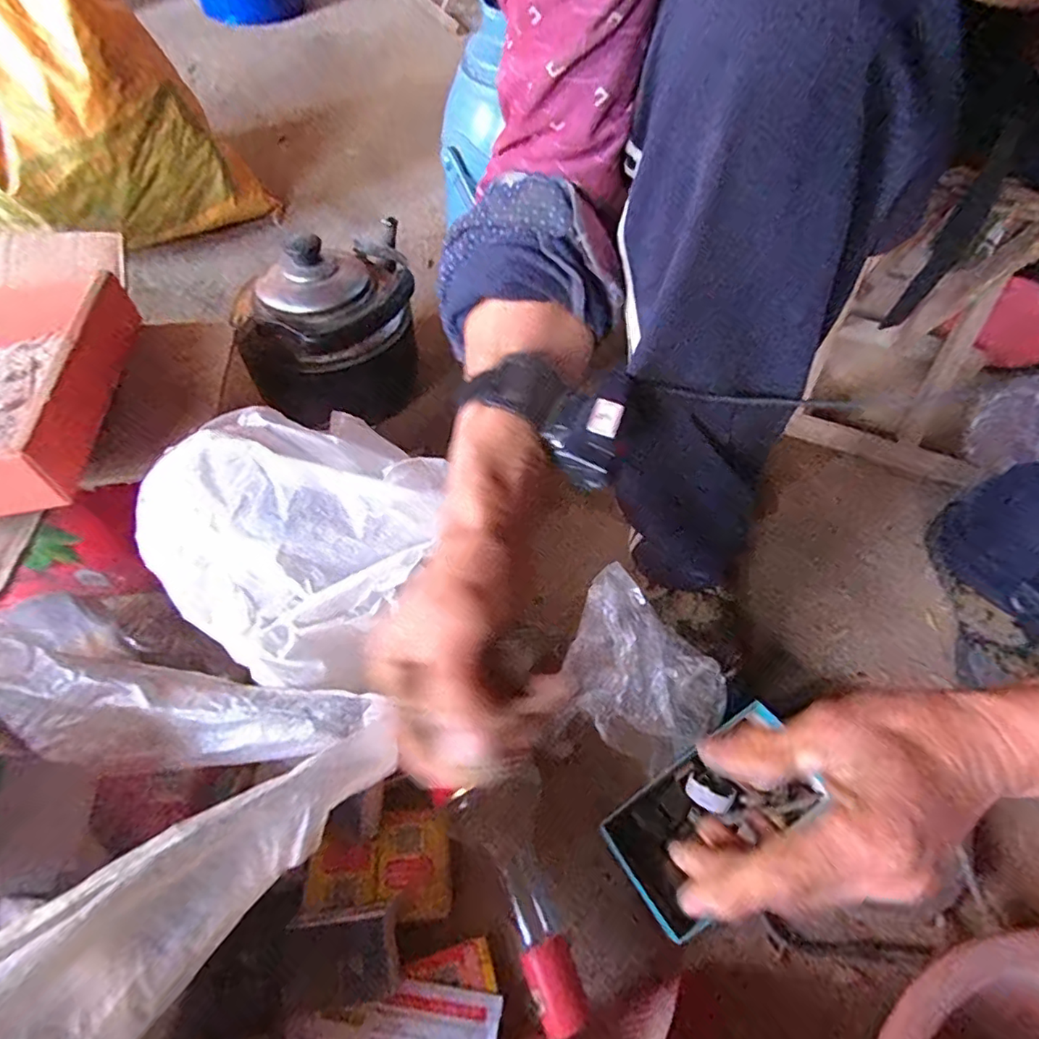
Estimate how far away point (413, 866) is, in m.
0.44
